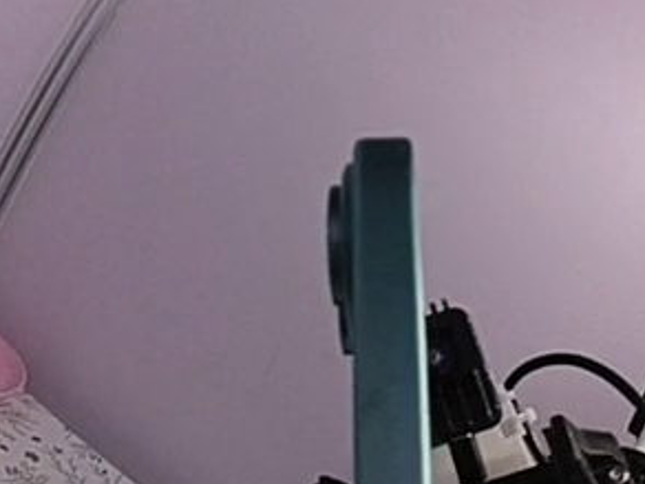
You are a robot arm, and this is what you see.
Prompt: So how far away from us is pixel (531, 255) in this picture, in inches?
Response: 29.4 inches

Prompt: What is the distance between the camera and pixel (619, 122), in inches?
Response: 28.9 inches

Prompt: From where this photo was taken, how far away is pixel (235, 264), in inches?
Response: 32.7 inches

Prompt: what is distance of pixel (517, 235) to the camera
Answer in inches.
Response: 29.7 inches

